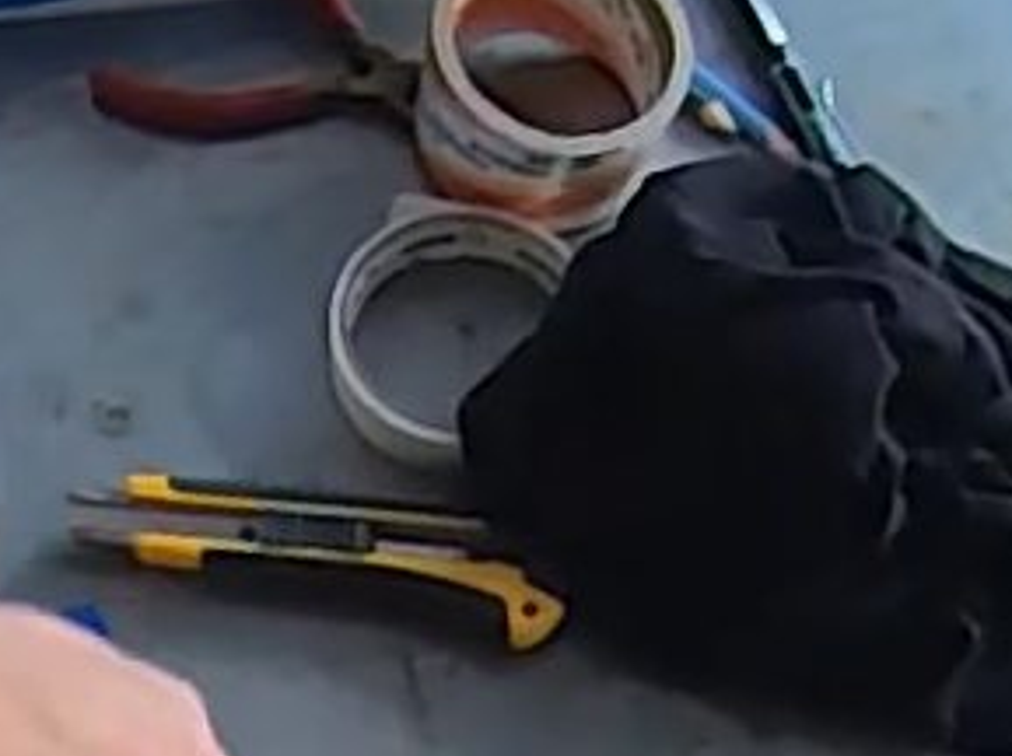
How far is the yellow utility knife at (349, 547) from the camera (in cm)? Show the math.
Edge pixels: (73, 500), (568, 612)
Real size across the view ≈ 15.5 cm
Apparent size = √((568 − 73)² + (612 − 500)²) = 508 px
Focal length ≈ 2060 px
Depth = focal length × real size ÷ apparent size = 2060 × 15.5 ÷ 508 = 62.9 cm
